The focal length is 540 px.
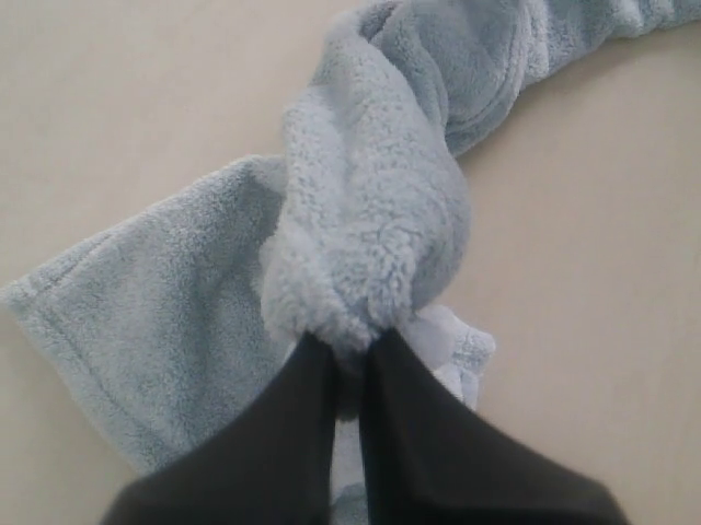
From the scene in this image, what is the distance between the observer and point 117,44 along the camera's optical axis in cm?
35.3

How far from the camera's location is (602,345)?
0.32 metres

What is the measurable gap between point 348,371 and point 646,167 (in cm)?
31.2

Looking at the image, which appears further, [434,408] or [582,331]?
[582,331]

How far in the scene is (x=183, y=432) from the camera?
0.905ft

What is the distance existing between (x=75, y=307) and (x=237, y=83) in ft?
0.55

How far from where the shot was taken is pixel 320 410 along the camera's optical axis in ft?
0.26

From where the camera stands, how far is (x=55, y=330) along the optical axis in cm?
28.2

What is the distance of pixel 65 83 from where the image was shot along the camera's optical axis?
0.34m

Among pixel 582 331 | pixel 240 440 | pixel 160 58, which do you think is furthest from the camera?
pixel 160 58

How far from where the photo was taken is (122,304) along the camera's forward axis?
281 mm

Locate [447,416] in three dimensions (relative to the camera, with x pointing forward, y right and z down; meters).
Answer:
(0.076, 0.014, 0.025)

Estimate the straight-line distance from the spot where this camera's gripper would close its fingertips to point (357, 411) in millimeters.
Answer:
7

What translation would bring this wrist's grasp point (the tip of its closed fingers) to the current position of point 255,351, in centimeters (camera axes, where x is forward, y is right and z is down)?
(16.8, -5.1, 2.9)

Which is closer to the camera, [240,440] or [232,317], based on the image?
[240,440]

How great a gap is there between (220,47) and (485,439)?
0.34 m

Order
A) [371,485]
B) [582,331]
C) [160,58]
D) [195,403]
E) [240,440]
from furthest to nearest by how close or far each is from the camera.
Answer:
[160,58] > [582,331] > [195,403] > [371,485] > [240,440]

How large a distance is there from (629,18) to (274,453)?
378 millimetres

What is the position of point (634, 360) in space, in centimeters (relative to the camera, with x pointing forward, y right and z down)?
(31.5, 16.6, 7.1)

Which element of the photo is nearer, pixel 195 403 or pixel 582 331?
pixel 195 403

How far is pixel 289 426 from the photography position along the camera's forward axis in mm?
73

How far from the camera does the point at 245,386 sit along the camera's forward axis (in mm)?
285

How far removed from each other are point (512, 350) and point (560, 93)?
0.17 meters

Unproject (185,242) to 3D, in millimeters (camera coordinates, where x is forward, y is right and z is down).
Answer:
(277, -83, 2)

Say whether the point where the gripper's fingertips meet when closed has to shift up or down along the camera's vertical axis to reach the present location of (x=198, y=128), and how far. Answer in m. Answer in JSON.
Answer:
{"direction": "up", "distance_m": 0.101}

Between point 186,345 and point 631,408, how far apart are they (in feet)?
0.82

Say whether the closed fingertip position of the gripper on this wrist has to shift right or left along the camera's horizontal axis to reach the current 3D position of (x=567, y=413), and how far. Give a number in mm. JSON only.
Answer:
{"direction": "right", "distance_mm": 122}
